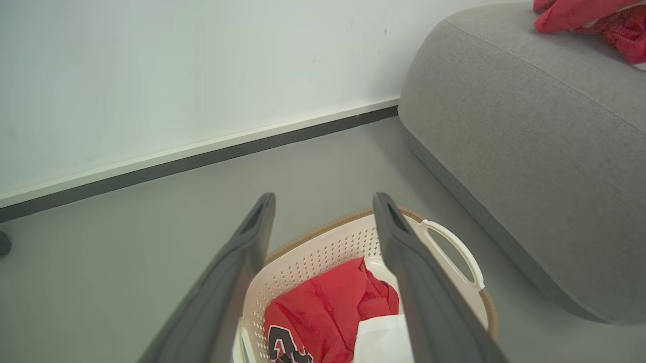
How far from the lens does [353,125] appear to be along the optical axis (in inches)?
27.71

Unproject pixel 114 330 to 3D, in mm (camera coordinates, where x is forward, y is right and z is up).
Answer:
(381, -348, -232)

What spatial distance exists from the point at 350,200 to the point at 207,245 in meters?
0.32

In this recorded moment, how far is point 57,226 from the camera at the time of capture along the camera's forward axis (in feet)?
1.57

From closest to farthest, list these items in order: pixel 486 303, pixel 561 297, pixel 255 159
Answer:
pixel 486 303 → pixel 561 297 → pixel 255 159

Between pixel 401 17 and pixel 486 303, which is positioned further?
pixel 401 17

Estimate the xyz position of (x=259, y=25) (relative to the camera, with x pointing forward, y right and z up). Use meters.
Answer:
(0.439, -0.119, 0.305)

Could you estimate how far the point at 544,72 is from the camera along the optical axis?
1.037ft

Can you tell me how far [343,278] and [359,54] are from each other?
0.49 m

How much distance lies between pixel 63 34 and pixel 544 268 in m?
0.81

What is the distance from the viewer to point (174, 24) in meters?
0.39

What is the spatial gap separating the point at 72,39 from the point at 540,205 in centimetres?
74.3

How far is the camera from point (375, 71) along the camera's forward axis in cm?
61.3

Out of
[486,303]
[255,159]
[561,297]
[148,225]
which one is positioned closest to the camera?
[486,303]

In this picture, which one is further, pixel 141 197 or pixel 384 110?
pixel 384 110

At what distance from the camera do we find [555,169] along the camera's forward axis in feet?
1.03

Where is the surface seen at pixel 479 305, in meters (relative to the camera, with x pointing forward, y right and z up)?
(0.298, 0.196, -0.144)

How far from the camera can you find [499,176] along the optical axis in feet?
1.26

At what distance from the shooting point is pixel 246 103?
0.54 metres

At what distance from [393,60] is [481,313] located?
1.900 ft

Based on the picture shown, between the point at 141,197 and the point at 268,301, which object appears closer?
the point at 268,301

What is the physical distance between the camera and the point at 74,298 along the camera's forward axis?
0.40 meters

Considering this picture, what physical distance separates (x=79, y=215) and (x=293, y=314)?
1.699 feet
